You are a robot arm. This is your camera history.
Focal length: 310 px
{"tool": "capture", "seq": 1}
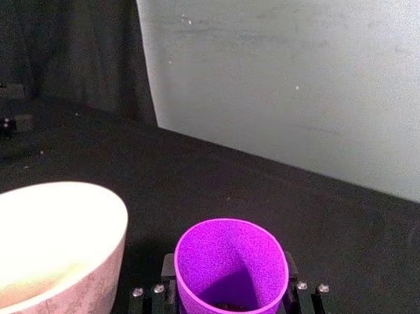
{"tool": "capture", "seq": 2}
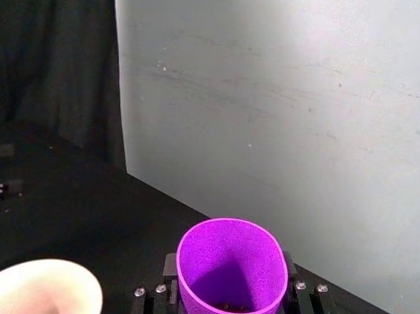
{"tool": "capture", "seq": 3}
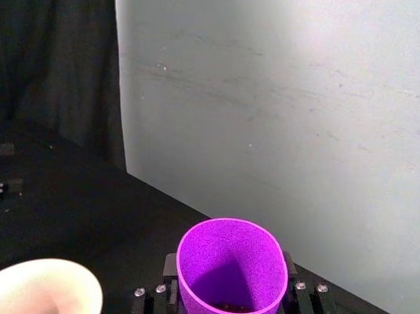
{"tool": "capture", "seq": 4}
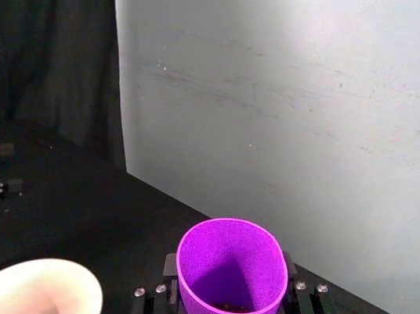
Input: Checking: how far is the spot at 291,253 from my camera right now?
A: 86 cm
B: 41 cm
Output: A
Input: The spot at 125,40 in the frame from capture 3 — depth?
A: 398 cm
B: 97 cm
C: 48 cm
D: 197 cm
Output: B
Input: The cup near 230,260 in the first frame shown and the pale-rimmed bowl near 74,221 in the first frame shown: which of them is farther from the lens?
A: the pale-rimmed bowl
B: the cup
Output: A
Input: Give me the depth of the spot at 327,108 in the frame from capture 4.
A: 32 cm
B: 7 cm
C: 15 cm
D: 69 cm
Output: D
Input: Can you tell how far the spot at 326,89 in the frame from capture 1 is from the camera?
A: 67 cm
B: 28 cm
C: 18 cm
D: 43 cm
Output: A
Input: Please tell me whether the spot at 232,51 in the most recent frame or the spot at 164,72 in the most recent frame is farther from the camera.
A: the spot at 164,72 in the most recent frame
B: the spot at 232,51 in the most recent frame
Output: A
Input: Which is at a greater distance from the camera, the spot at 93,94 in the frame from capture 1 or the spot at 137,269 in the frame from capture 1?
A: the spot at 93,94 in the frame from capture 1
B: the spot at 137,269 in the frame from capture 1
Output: A
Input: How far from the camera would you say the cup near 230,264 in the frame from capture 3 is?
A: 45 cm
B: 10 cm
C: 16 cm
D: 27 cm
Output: C
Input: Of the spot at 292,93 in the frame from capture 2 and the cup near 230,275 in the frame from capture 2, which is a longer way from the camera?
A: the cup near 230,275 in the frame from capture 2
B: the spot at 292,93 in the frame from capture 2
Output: B
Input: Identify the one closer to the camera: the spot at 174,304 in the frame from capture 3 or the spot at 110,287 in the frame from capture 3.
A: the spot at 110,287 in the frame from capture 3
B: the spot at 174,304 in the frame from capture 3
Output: B
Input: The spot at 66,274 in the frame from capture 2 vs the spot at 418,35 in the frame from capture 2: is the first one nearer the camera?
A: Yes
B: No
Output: A
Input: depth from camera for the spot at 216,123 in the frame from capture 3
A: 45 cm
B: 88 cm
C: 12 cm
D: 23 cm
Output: B
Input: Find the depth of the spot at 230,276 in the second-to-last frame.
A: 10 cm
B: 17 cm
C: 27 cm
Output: B
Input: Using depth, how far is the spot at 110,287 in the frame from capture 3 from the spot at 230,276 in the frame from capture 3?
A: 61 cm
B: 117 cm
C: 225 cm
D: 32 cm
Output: D
